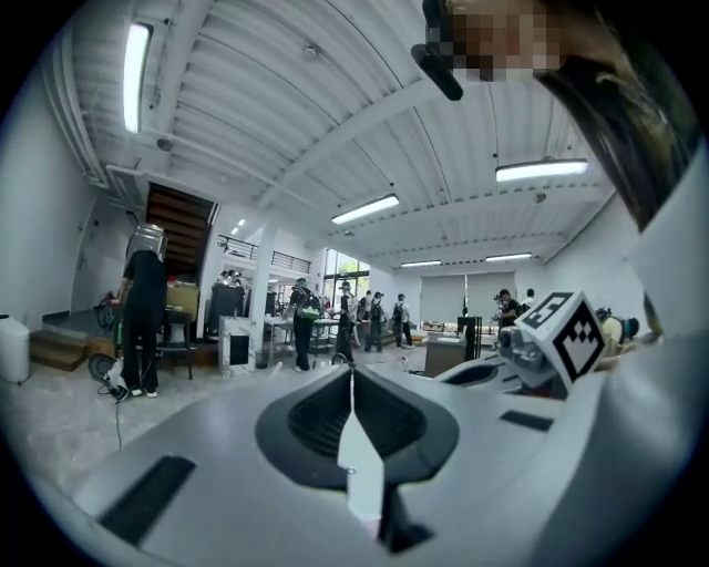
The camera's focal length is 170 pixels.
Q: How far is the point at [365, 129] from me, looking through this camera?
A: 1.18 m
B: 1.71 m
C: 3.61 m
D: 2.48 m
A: A
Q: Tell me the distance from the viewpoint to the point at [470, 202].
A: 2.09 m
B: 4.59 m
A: A
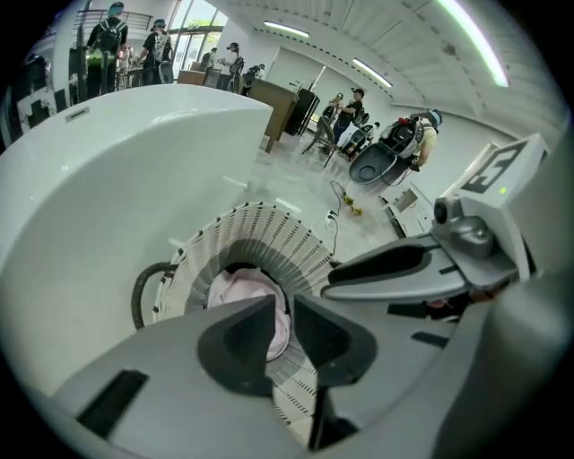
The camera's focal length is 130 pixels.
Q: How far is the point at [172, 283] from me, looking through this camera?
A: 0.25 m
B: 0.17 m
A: B
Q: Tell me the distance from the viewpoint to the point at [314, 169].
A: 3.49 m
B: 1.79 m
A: B
